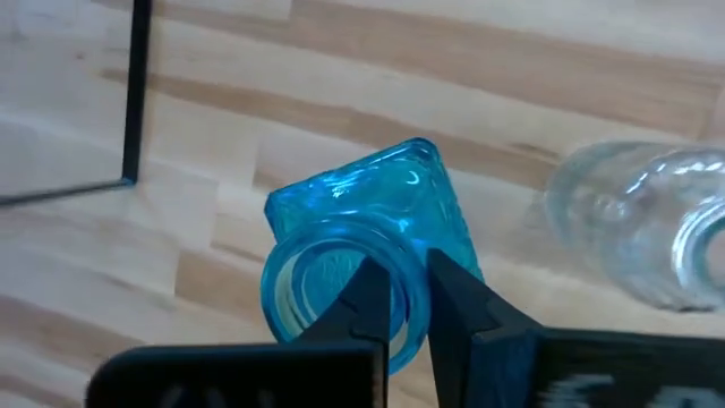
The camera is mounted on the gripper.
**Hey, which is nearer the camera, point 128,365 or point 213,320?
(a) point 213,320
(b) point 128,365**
b

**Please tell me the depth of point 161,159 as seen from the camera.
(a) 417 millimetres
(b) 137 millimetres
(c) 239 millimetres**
c

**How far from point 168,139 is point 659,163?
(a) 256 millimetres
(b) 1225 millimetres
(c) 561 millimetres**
a

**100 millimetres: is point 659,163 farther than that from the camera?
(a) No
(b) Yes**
b

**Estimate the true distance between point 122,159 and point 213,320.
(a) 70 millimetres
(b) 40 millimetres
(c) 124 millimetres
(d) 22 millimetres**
c

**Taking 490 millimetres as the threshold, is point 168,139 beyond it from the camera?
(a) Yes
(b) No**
b

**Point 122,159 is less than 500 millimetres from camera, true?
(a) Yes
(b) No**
a

